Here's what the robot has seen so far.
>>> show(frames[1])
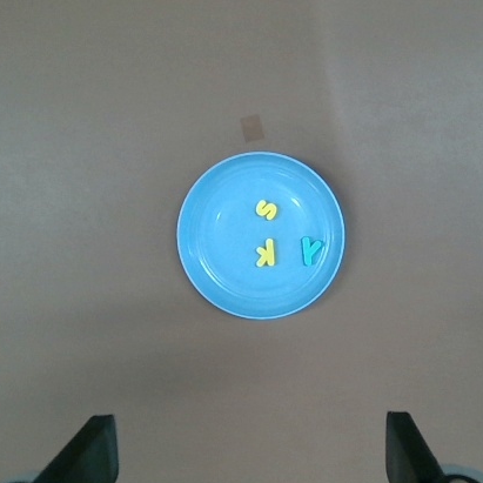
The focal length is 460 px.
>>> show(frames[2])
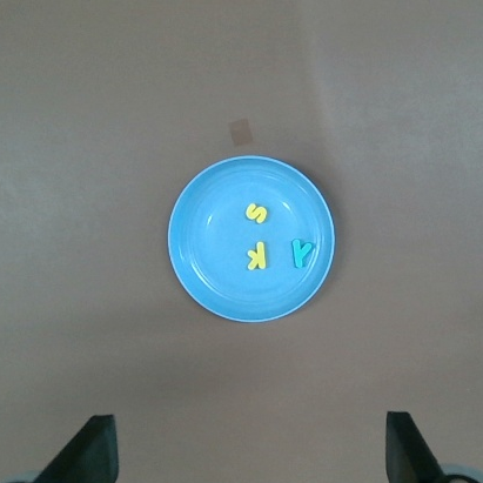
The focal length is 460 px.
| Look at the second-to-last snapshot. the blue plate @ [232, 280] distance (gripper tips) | 40 cm |
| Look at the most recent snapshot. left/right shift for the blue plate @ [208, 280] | 8 cm left |
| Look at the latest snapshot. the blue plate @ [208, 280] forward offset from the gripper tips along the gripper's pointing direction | 40 cm |
